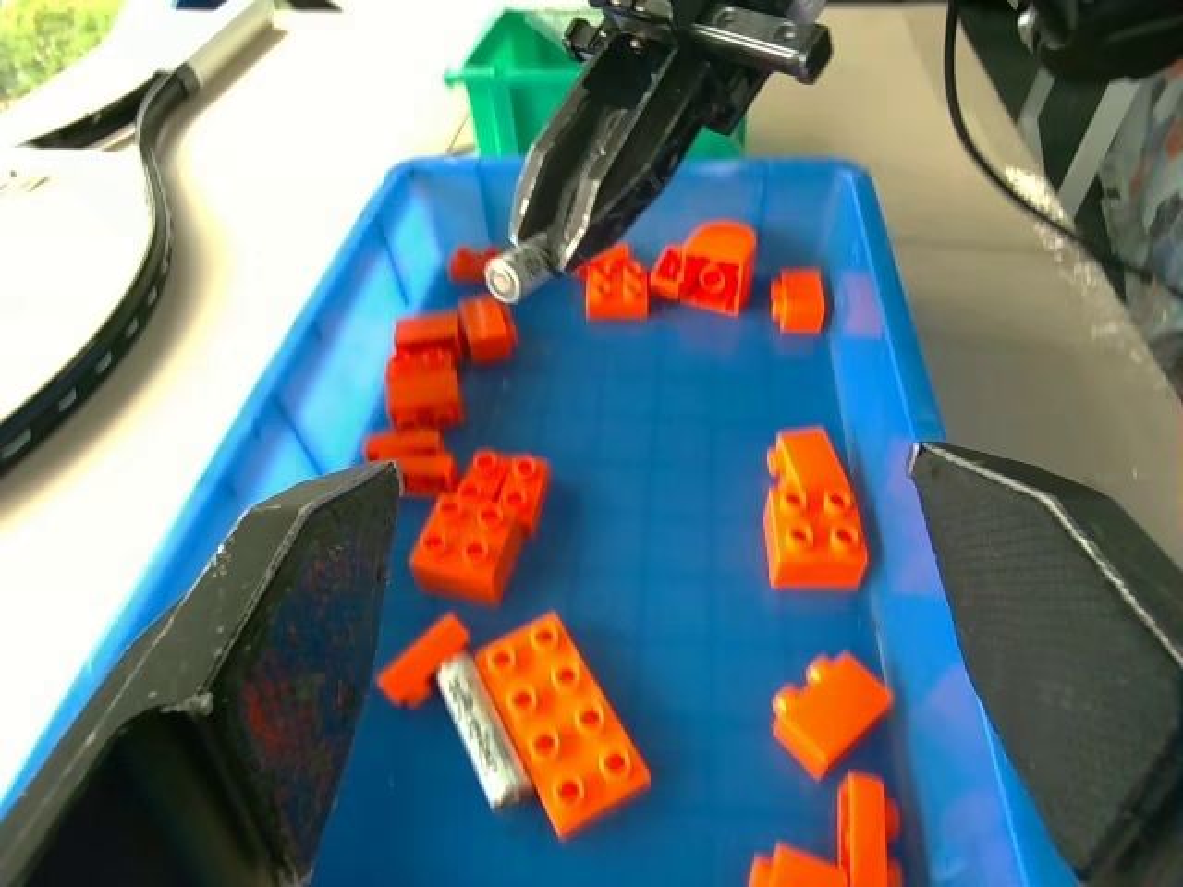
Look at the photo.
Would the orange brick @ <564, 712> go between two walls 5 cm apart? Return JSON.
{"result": true}
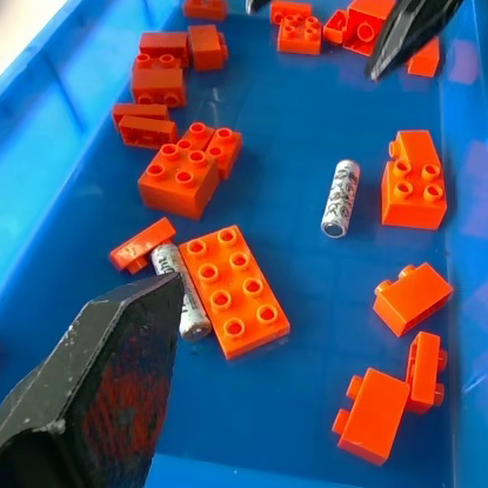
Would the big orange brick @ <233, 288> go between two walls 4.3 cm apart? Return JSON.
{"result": true}
